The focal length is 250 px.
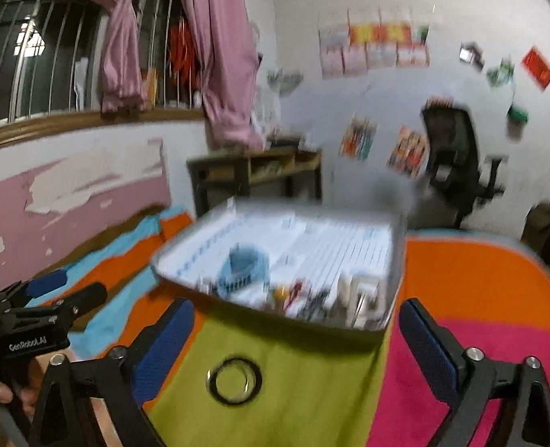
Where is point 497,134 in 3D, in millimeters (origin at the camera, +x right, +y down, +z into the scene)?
(1752, -740, 1277)

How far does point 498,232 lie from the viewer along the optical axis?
4.821 ft

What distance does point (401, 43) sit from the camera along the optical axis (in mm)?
1448

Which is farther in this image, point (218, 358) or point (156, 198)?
point (156, 198)

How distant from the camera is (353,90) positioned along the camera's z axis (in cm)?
179.8

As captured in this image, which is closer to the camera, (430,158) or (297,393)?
(297,393)

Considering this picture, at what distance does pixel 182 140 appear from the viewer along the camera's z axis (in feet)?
4.003

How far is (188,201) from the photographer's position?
1.301 meters

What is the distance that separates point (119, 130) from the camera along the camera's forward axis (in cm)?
87.7

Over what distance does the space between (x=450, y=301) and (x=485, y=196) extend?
1.346 m

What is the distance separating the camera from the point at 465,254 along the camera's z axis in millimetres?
294

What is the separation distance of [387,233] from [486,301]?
0.631 ft

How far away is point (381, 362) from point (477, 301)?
0.151 meters

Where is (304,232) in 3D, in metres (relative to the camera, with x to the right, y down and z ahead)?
(0.049, 0.015, 0.414)

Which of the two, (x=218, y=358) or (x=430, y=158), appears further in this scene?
(x=430, y=158)

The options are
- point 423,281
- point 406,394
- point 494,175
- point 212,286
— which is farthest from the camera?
point 494,175

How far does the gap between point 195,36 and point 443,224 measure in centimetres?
228.8

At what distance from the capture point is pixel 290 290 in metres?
0.290

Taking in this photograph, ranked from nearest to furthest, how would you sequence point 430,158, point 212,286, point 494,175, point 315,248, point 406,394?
point 406,394, point 212,286, point 315,248, point 494,175, point 430,158

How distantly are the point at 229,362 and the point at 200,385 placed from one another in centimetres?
4.3

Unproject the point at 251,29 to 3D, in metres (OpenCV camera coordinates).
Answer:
(-0.202, -1.408, 1.392)

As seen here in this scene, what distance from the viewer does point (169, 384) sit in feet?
0.690

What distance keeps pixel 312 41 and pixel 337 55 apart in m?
0.285
